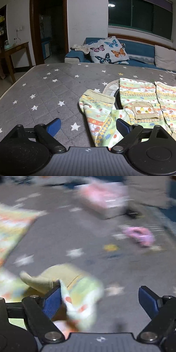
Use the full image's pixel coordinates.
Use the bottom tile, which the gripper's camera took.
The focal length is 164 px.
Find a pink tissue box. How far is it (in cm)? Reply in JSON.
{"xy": [103, 200], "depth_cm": 40.8}
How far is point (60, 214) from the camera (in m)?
0.383
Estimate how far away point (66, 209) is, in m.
0.413
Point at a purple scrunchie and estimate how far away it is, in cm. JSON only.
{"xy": [139, 233], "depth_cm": 39.1}
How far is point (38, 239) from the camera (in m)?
0.283
